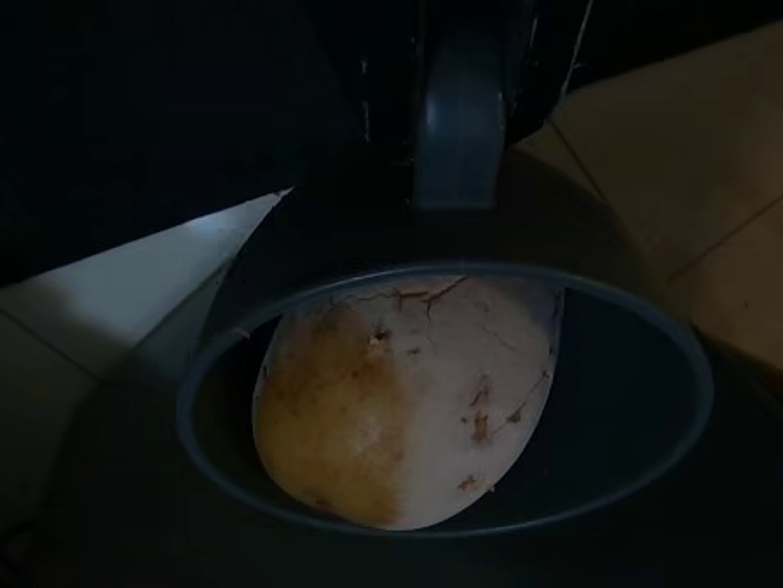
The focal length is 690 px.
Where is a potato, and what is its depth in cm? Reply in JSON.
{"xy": [403, 389], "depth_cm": 11.2}
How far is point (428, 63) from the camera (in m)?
0.072
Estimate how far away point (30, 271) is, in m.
0.691
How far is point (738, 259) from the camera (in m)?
0.877
